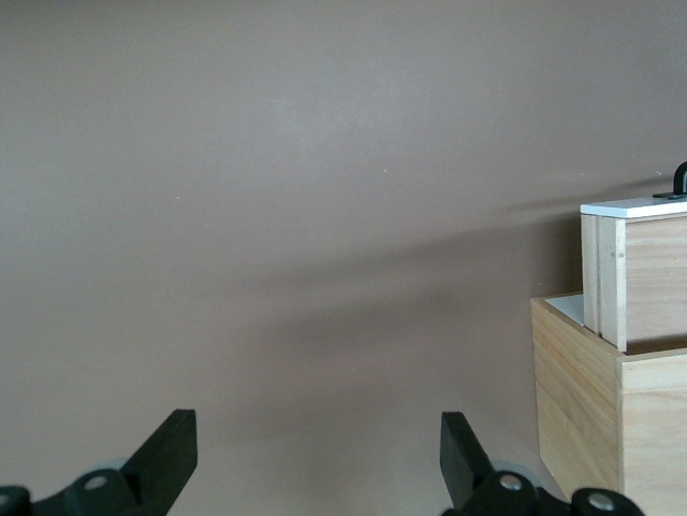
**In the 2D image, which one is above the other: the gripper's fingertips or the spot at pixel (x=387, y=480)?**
the gripper's fingertips

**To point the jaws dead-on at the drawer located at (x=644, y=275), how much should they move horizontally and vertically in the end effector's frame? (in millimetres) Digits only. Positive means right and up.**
[312, 27]

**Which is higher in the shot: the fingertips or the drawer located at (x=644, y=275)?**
the drawer located at (x=644, y=275)

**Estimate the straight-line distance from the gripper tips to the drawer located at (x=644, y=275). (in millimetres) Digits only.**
406

